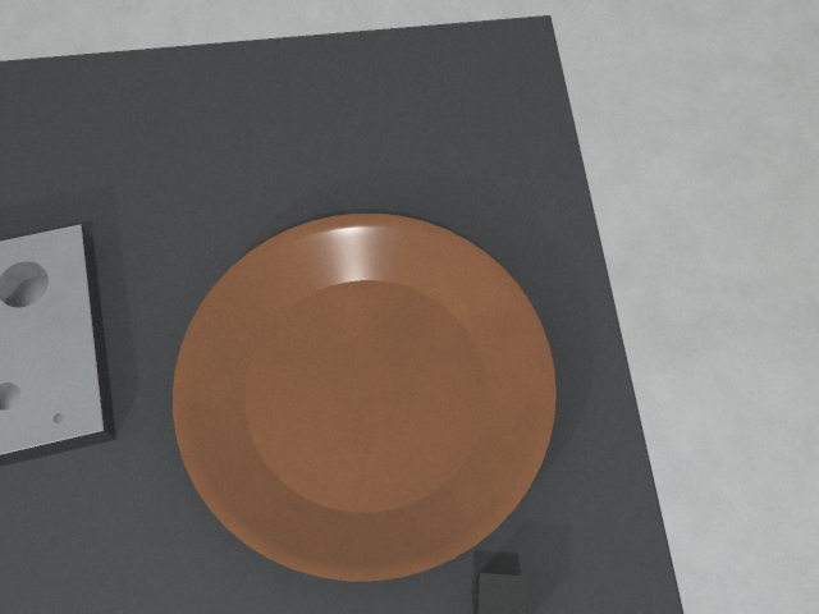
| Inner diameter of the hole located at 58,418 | 0.6 centimeters |
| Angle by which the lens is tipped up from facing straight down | 23 deg |
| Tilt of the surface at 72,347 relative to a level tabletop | 0 deg |
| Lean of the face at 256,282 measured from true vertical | 62 deg |
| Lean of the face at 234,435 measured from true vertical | 63 deg |
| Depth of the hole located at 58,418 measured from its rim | 0.3 centimeters |
